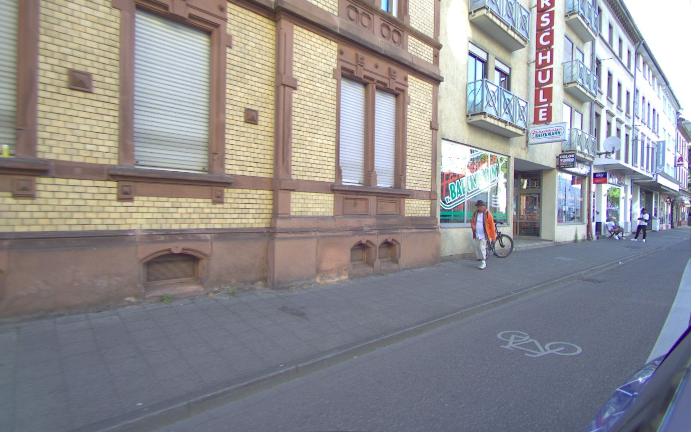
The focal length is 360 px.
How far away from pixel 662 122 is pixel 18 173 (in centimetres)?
4404

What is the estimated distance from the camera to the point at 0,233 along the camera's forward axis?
387cm

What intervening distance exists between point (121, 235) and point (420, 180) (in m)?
6.33

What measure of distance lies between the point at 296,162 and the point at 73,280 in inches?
139

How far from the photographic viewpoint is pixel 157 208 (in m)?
4.94

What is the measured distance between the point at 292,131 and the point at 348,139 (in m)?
1.49

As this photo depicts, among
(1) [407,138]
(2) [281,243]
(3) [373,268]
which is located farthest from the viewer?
(1) [407,138]

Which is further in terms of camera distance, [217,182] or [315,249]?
[315,249]

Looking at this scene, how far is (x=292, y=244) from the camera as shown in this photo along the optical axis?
6.07 meters

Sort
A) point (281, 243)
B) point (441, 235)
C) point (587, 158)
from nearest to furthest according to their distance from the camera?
point (281, 243), point (441, 235), point (587, 158)

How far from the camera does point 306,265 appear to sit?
20.5ft

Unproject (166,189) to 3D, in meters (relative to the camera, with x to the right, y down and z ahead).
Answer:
(-2.44, -0.30, 4.99)

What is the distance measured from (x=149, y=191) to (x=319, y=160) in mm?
2878

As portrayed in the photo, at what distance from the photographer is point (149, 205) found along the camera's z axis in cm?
489

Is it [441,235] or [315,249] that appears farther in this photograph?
[441,235]

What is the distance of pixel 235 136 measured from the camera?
568cm

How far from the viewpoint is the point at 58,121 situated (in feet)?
13.8

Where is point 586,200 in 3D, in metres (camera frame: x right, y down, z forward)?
(12.46, -0.55, 18.10)

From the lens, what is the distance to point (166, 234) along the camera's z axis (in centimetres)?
497

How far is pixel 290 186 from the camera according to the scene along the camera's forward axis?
6136 mm

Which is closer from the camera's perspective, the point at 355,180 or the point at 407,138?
the point at 355,180

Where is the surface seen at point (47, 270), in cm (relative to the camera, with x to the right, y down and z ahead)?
(-335, 65, 408)

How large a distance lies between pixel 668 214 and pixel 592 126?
26812 mm
